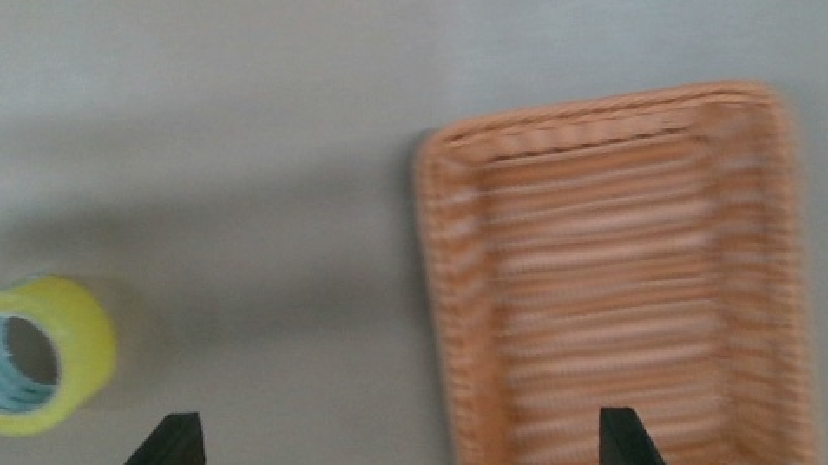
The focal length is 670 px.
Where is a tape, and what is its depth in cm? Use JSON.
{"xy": [28, 349], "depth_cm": 51.5}
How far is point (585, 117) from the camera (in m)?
0.45
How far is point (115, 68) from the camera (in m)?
0.50
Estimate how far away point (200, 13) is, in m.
0.49
